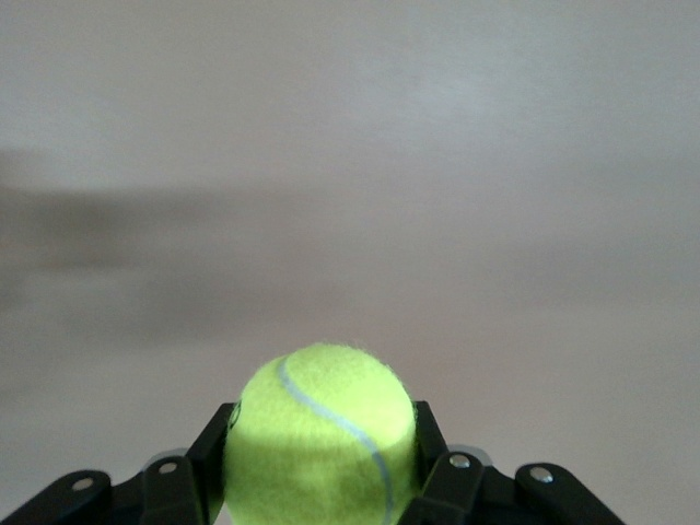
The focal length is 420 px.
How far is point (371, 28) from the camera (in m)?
0.363
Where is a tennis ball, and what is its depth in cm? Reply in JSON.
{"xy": [319, 451], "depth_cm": 11.2}
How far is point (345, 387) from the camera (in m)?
0.124
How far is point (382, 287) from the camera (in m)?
0.427
